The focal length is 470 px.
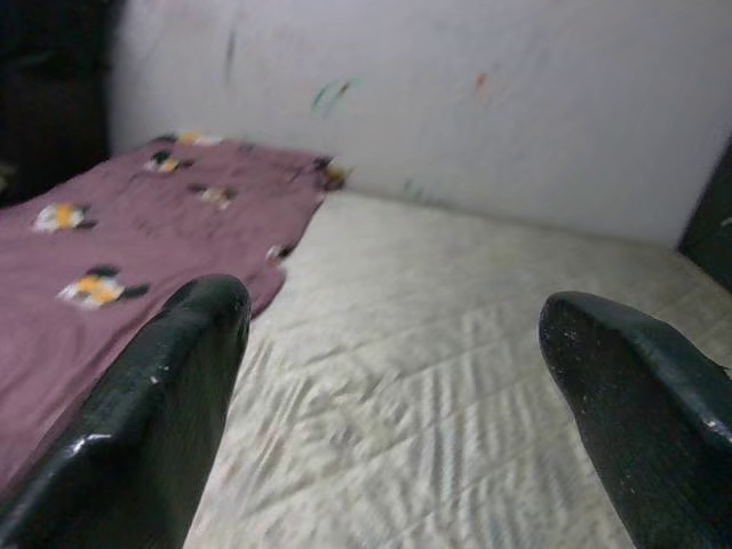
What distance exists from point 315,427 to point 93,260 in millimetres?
541

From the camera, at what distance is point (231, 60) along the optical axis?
4.294ft

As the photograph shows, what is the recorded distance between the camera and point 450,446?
0.597 m

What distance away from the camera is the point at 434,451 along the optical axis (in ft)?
1.922

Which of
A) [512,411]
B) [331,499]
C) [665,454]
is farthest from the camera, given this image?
[512,411]

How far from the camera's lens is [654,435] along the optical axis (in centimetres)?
6.6

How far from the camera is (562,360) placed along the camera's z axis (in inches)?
3.73

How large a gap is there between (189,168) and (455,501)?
42.22 inches

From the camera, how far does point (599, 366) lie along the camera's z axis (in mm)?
81

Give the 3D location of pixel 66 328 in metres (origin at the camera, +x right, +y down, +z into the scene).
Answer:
(-0.429, 0.081, 0.663)

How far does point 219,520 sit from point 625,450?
49.4cm

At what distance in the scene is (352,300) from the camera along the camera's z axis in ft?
2.858

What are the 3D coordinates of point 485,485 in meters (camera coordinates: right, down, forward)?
(0.140, 0.253, 0.550)

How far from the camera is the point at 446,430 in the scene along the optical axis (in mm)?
620

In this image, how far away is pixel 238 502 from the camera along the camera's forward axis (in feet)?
1.609

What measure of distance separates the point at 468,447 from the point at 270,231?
25.04 inches

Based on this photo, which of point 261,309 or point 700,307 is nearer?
point 261,309

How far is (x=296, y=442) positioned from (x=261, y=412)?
0.067 metres

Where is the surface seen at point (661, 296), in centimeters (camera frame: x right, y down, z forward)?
(68.4, 5.8, 107.8)

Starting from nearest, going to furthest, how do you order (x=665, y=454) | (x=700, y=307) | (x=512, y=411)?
(x=665, y=454)
(x=512, y=411)
(x=700, y=307)

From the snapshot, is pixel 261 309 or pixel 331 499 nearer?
pixel 331 499

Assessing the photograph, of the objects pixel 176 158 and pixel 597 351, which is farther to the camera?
pixel 176 158

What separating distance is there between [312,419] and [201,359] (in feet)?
1.849
